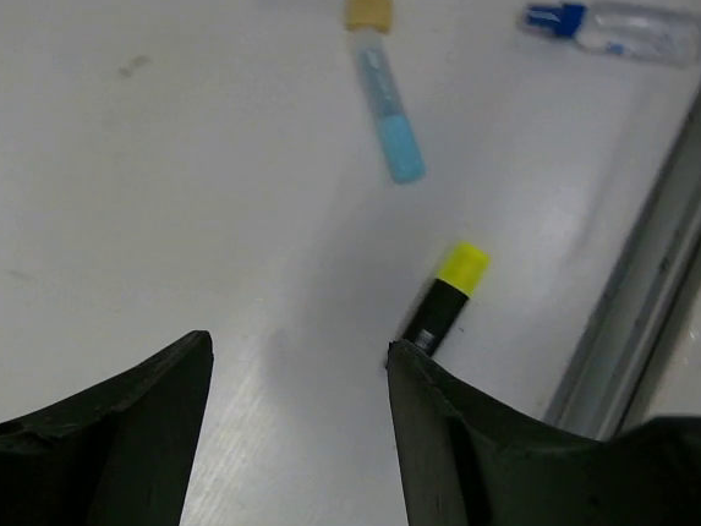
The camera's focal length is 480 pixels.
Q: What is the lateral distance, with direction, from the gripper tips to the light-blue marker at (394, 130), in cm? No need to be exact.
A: I'd say 6 cm to the right.
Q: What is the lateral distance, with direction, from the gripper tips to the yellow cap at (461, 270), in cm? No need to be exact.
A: I'd say 10 cm to the right.
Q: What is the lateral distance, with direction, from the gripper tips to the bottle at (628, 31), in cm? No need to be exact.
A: I'd say 24 cm to the right.
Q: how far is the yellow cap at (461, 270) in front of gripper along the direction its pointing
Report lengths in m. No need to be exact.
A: Estimated 0.14 m.
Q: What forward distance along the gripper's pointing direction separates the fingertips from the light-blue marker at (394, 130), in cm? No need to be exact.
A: About 22 cm along the axis.
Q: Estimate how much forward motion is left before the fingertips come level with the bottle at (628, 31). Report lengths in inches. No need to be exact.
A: Looks like 12 in.
